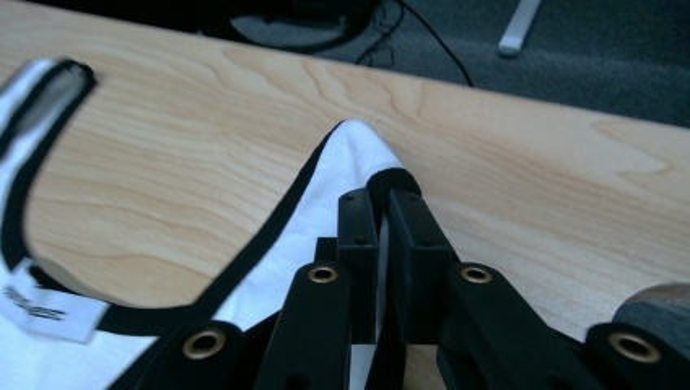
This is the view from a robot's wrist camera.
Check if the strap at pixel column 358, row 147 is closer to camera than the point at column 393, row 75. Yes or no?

yes

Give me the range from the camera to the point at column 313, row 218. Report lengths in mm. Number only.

109

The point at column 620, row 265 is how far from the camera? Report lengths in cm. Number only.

10.5

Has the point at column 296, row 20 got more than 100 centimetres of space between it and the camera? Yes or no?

yes

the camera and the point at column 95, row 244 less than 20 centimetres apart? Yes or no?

yes

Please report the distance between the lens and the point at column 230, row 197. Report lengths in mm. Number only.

147

